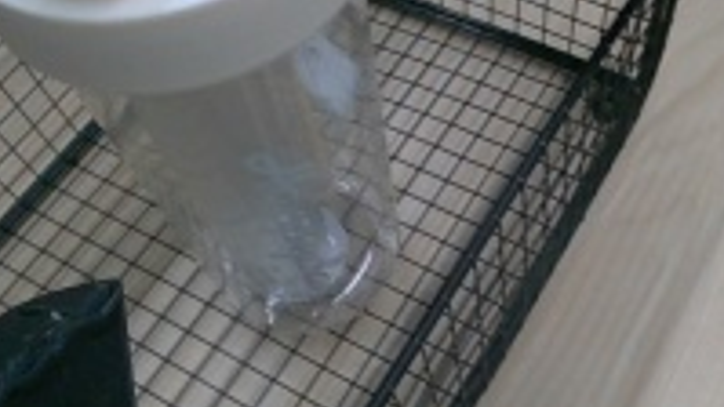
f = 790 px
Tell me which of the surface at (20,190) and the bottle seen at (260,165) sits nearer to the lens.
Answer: bottle seen at (260,165)
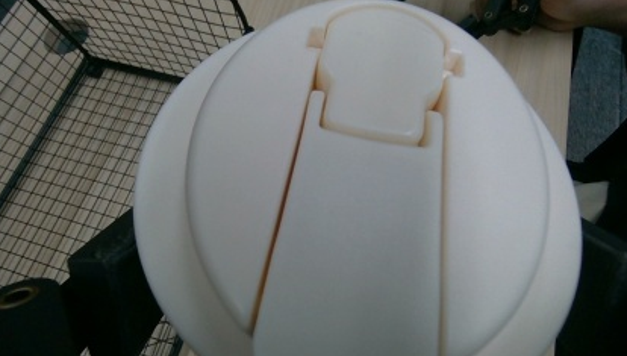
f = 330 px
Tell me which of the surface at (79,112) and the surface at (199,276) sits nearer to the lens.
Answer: surface at (199,276)
